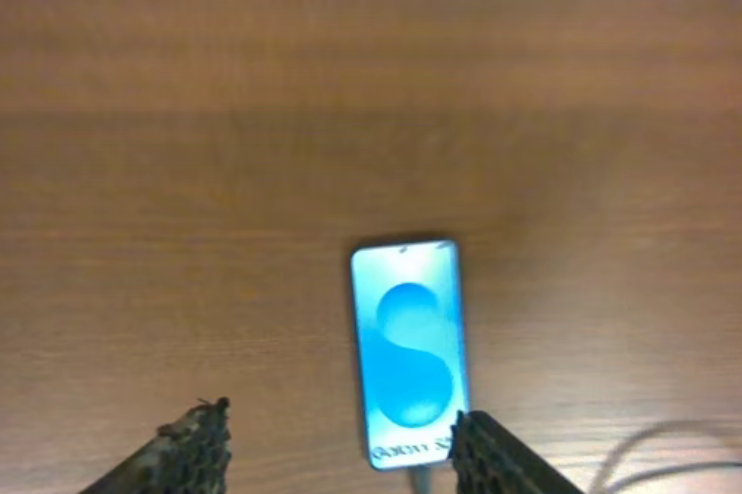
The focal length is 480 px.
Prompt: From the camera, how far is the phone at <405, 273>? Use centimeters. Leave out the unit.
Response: 33.1

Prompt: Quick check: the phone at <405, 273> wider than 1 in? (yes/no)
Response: yes

